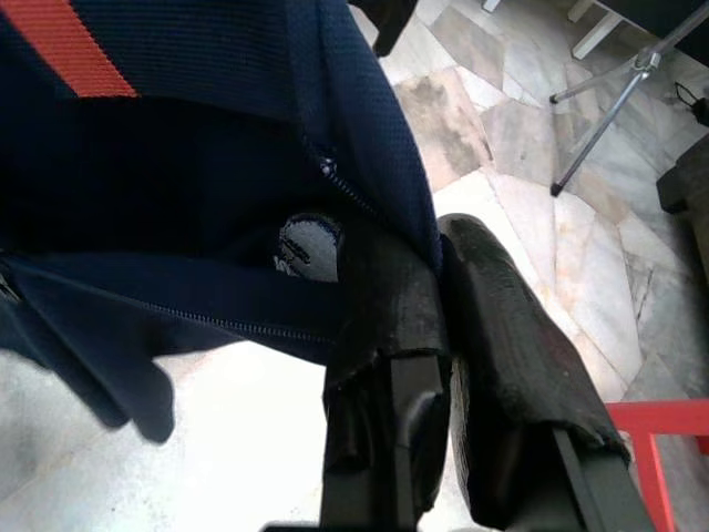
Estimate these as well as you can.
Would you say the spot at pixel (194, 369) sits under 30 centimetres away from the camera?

no

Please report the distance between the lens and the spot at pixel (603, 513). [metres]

It's roughly 0.07 metres from the lens.

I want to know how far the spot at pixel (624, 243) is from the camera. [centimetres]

It's roughly 120 centimetres from the lens.

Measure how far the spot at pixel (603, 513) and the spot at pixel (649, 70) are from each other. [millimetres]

Looks like 1249 millimetres.

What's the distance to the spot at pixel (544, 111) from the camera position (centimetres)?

The depth is 133 centimetres.

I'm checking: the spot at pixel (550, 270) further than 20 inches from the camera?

yes

